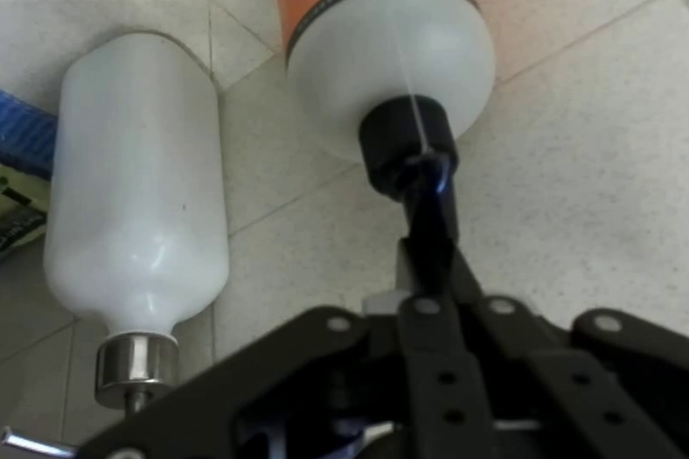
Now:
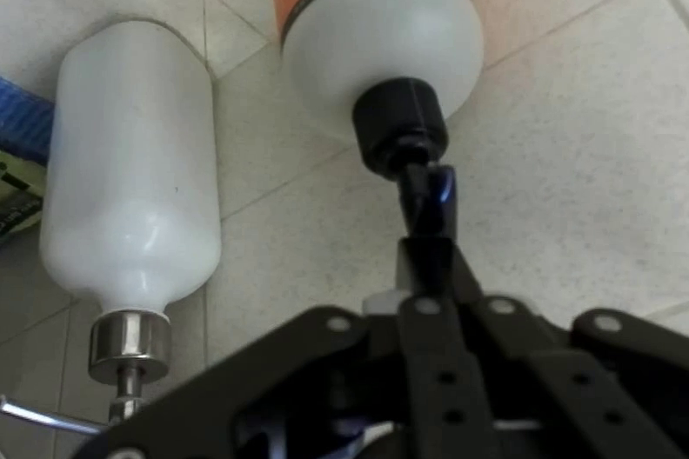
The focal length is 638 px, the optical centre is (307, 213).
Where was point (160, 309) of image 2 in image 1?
[168, 331]
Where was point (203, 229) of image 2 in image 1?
[210, 247]
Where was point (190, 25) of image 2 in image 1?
[195, 37]
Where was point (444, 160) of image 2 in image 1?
[455, 176]
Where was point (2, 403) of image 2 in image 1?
[7, 435]
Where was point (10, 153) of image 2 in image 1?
[11, 167]
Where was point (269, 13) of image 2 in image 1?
[274, 24]
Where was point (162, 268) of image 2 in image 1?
[169, 288]
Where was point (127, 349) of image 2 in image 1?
[134, 374]
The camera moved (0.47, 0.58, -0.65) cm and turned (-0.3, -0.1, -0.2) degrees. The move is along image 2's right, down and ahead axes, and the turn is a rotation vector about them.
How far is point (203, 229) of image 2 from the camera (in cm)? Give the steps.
Match in image 1: (210, 247)
Lens distortion: small
Without the rotation = (210, 247) rotated by (0.3, 0.1, 0.2) degrees = (211, 243)
Shift in y = 243 - 229 = 14 px
Pixels from centre = 243 - 213 = 30 px
Depth = (focal length * move down - pixels from centre * move ahead) / shift = (638 * 0.58 - 30 * (-0.65)) / 14 = (370.04 - (-19.5)) / 14 = 389.54 / 14 = 27.8 cm
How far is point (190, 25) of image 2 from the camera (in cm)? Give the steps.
Match in image 1: (195, 37)
Lens distortion: small
Without the rotation = (195, 37) rotated by (0.3, 0.1, 0.2) degrees = (197, 33)
Shift in y = 33 - 25 = 8 px, too small to triangulate
Estimated depth ≈ 32.4 cm
